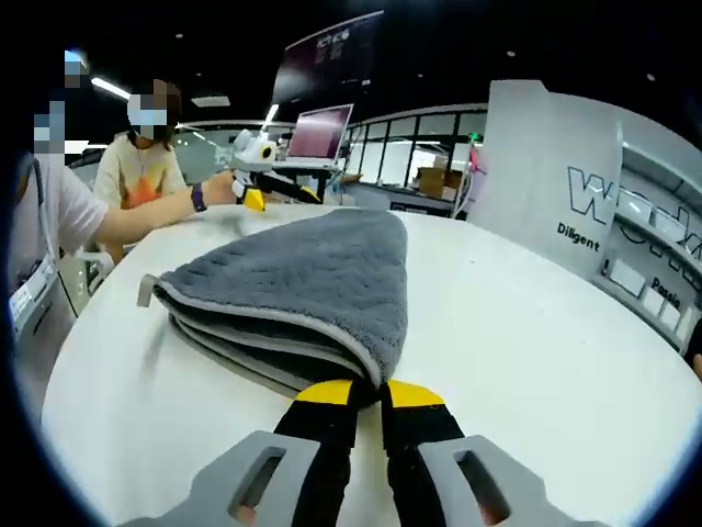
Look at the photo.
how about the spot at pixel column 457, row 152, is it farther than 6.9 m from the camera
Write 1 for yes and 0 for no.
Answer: 0
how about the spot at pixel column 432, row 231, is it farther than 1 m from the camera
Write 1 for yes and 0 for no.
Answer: 0
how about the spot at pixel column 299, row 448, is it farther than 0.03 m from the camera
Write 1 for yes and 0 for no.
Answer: 1
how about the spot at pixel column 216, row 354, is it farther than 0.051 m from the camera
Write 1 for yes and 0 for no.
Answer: 1
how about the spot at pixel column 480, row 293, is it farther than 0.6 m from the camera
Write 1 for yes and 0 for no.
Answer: 0
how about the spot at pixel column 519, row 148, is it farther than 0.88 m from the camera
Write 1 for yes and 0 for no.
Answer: 1
